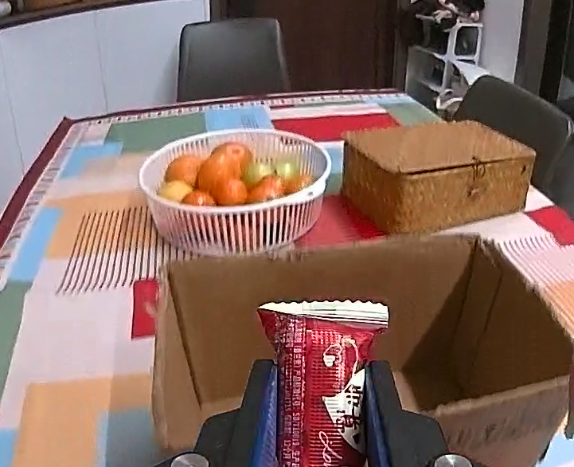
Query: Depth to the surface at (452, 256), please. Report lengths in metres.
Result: I'd estimate 0.347 m.
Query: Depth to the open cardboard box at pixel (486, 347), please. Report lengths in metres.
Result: I'd estimate 0.347 m.
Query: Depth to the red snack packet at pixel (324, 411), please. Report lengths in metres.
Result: I'd estimate 0.107 m.
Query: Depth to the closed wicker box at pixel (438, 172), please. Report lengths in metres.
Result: I'd estimate 0.588 m.
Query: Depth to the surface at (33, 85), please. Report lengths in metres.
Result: I'd estimate 1.772 m.
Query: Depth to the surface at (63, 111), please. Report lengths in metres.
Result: I'd estimate 1.858 m.
